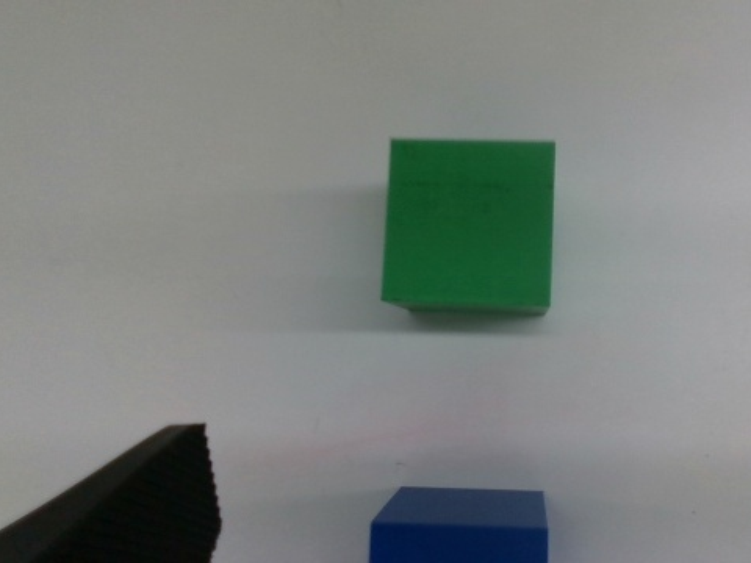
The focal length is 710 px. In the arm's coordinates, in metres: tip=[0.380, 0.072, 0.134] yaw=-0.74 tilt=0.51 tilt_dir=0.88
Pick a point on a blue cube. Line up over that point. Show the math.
Blue cube: pixel (459, 526)
Where the gripper would land: (495, 434)
Error right in the image: about -0.010 m
Error up in the image: about -0.021 m
Image right, in the arm's axes = (cos(yaw), sin(yaw)) = (cos(-0.74), sin(-0.74)) = (0.738, -0.674)
Image up, in the arm's axes = (-sin(yaw), cos(yaw)) = (0.674, 0.738)
Move = error right * image right + error up * image up = -0.010 * (0.738, -0.674) + (-0.021) * (0.674, 0.738) = (-0.022, -0.009) m
Target = tip + move = (0.380, 0.072) + (-0.022, -0.009) = (0.358, 0.063) m
Length of the move = sqrt((-0.022)^2 + (-0.009)^2) = 0.024 m
Lined up to begin with (within 0.02 m)? 0.024 >= 0.02, so no
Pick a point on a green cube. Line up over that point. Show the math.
Green cube: pixel (471, 227)
Where the gripper would land: (495, 434)
Error right in the image: about -0.006 m
Error up in the image: about 0.061 m
Image right, in the arm's axes = (cos(yaw), sin(yaw)) = (cos(-0.74), sin(-0.74)) = (0.738, -0.674)
Image up, in the arm's axes = (-sin(yaw), cos(yaw)) = (0.674, 0.738)
Move = error right * image right + error up * image up = -0.006 * (0.738, -0.674) + 0.061 * (0.674, 0.738) = (0.037, 0.049) m
Target = tip + move = (0.380, 0.072) + (0.037, 0.049) = (0.417, 0.121) m
Length of the move = sqrt(0.037^2 + 0.049^2) = 0.061 m
Lined up to begin with (within 0.02 m)? 0.061 >= 0.02, so no
